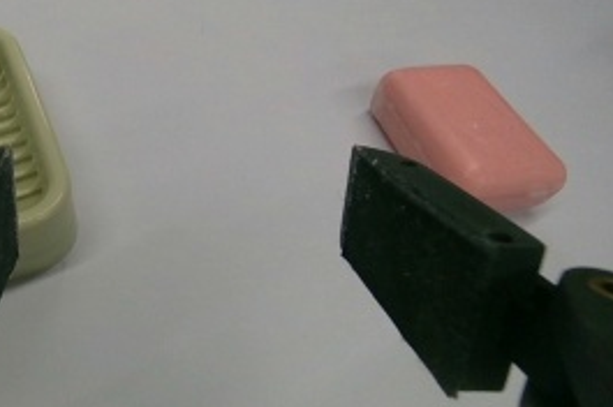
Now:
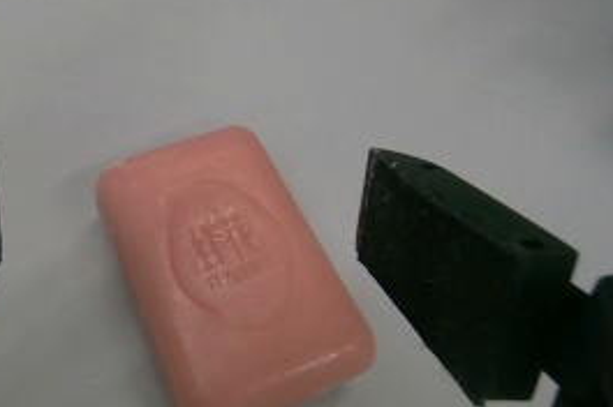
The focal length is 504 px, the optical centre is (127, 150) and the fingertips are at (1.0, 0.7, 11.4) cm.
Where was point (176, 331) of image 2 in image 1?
[450, 145]
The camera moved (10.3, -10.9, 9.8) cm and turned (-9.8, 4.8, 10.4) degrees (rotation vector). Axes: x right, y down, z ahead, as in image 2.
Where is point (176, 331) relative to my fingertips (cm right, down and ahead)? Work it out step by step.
Match in image 1: (450, 145)
Lens distortion: small
With the camera's turn undone = (450, 145) rotated by (9.8, -4.8, -10.4) degrees = (387, 7)
Parallax in y = 7 − 331 = -324 px
Pixels from centre = 7 − 150 = -143 px
Depth = (focal length × move down − pixels from centre × move ahead) ÷ parallax = (504 × (-10.9) − (-143) × 9.8) ÷ (-324) = (-5493.6 − (-1401.4)) ÷ (-324) = -4092.2 ÷ (-324) = 12.6 cm
Right of the camera = (x − centre x) × depth ÷ focal length = (176 − 127) × 12.6 ÷ 504 = 1.2 cm
Down from the camera = (y − centre y) × depth ÷ focal length = (331 − 150) × 12.6 ÷ 504 = 4.5 cm
Offset = (right, down, depth) − fingertips = (1.2, 4.5, 12.6) − (1.0, 0.7, 11.4) = (0.2, 3.8, 1.2) cm
Between the fingers? no
